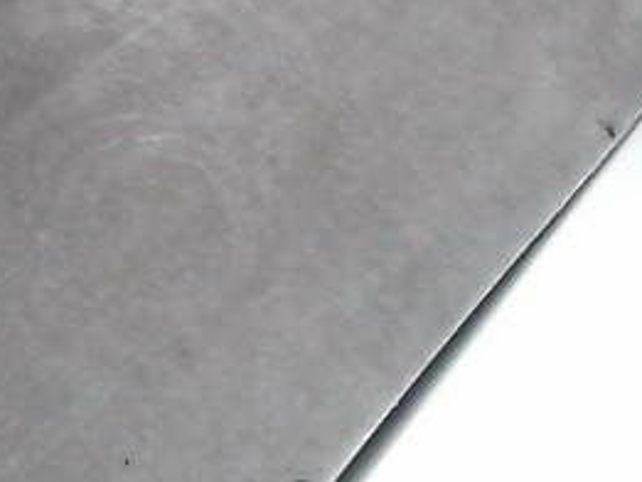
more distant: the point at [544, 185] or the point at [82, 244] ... the point at [544, 185]
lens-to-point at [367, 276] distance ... 37 cm
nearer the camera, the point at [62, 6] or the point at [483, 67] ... the point at [62, 6]
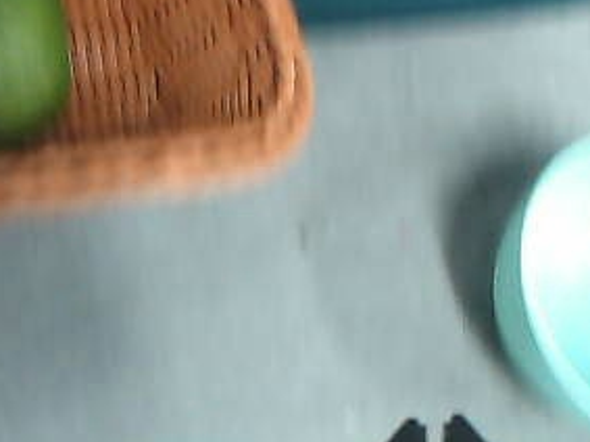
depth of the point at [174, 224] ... 35 cm
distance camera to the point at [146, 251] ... 34 cm
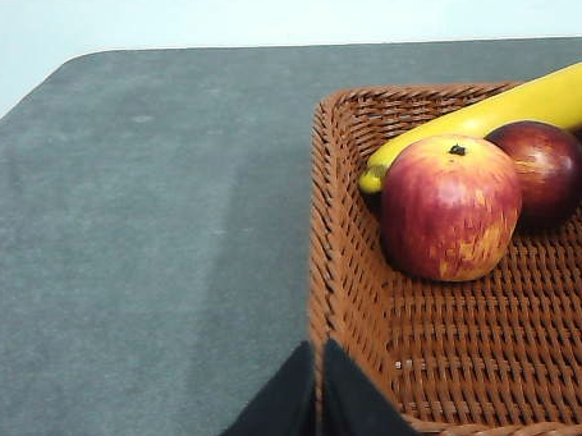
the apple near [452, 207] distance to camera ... 27 cm
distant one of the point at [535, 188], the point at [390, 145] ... the point at [390, 145]
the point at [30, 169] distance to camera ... 45 cm
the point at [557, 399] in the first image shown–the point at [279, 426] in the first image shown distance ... 11 cm
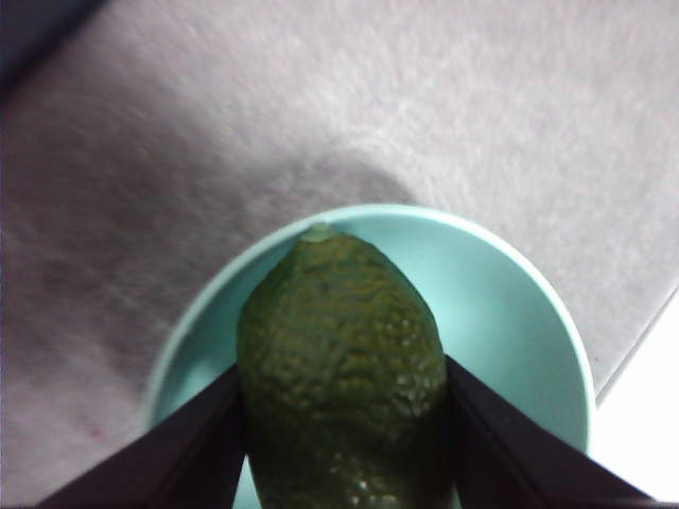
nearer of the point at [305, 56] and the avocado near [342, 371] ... the avocado near [342, 371]
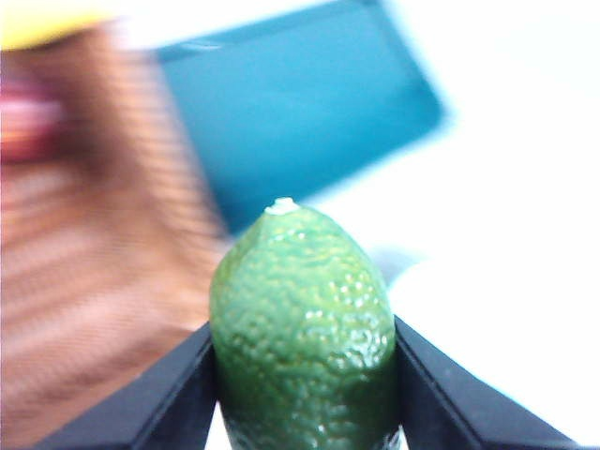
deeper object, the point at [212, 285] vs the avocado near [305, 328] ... the point at [212, 285]
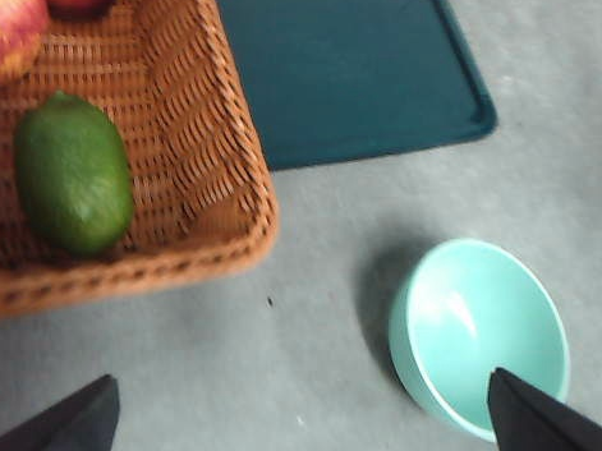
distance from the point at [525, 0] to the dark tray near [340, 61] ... 26 cm
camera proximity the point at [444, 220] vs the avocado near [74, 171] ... the avocado near [74, 171]
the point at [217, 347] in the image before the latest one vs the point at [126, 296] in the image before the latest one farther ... the point at [126, 296] in the image before the latest one
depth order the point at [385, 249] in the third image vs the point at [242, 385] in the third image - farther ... the point at [385, 249] in the third image
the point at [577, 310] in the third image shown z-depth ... 28 cm
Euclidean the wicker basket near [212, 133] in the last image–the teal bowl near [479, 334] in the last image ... 23 cm
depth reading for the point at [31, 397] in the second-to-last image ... 25 cm
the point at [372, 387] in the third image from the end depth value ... 10 cm
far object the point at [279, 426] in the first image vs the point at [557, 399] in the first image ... the point at [557, 399] in the first image
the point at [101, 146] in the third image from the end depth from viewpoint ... 16 cm
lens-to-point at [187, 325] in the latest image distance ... 33 cm
